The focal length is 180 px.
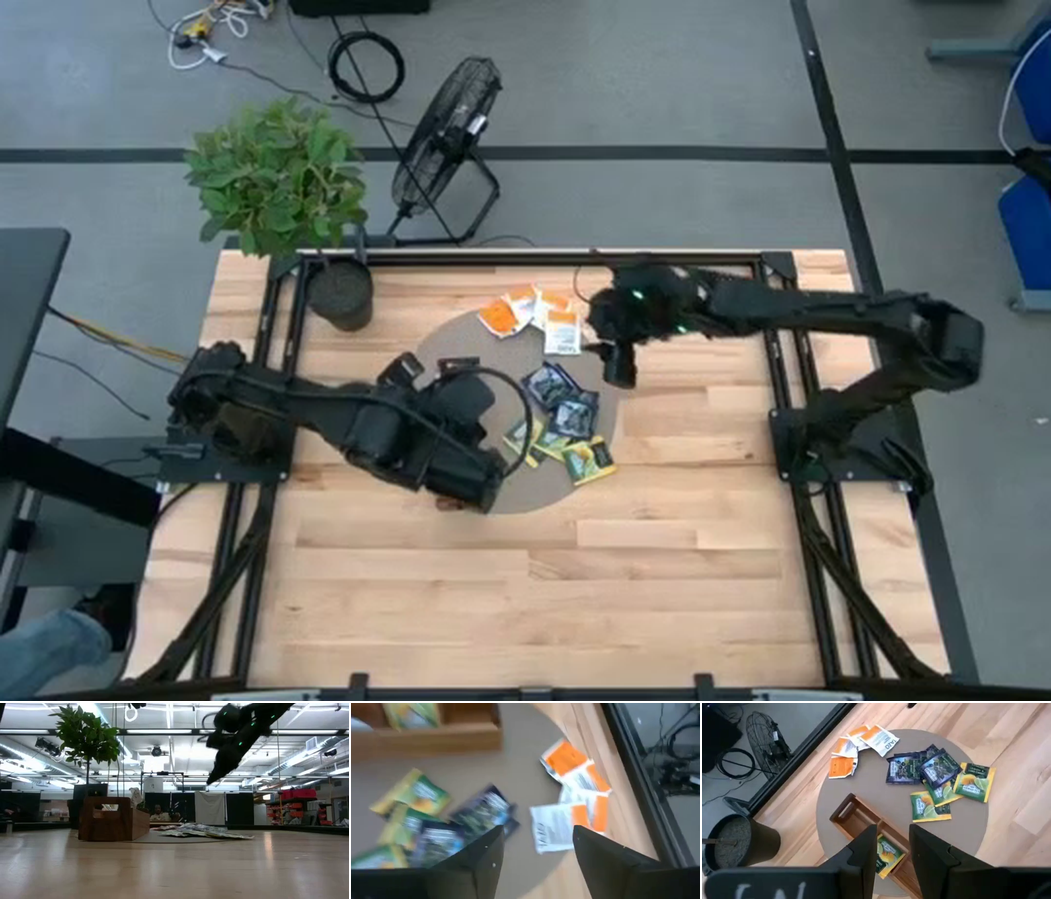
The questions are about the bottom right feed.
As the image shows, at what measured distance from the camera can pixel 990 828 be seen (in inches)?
12.92

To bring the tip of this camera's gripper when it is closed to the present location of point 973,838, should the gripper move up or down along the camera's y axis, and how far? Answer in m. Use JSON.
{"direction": "down", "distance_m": 0.049}

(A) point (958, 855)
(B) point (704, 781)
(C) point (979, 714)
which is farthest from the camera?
(B) point (704, 781)

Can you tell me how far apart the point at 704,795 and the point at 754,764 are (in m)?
0.674

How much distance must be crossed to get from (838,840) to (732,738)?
86.77 inches

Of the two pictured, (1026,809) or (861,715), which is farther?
(861,715)

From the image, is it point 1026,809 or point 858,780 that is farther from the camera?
point 858,780

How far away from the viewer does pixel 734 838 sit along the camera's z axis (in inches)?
14.68

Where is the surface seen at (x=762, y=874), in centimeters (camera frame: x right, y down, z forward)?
(-2.3, 1.4, 3.5)

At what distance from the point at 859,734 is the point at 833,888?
46.1 cm

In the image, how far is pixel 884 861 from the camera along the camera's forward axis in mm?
321

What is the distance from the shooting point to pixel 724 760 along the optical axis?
5.867 feet

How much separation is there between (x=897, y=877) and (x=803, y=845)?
0.243 m

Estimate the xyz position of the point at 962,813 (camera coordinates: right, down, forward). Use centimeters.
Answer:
(16.6, 2.2, 34.8)

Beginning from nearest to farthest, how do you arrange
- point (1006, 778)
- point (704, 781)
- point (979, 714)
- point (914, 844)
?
1. point (914, 844)
2. point (1006, 778)
3. point (979, 714)
4. point (704, 781)

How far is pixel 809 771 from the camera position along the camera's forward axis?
478 mm

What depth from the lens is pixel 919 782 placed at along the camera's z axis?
15.10 inches

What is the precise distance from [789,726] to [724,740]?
710mm

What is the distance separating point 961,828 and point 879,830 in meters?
0.160

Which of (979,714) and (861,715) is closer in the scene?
(979,714)

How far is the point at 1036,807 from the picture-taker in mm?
318

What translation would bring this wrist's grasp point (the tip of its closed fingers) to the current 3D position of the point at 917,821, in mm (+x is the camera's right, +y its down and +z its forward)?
(71, 20, 252)

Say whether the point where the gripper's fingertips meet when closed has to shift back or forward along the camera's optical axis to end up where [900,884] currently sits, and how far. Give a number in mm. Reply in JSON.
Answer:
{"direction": "forward", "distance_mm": 186}

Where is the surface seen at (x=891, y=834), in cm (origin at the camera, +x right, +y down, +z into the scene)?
(2.7, 6.5, 36.2)

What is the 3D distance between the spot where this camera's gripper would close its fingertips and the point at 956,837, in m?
0.274

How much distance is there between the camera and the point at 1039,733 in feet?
1.155

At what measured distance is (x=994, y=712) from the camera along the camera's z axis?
0.388 m
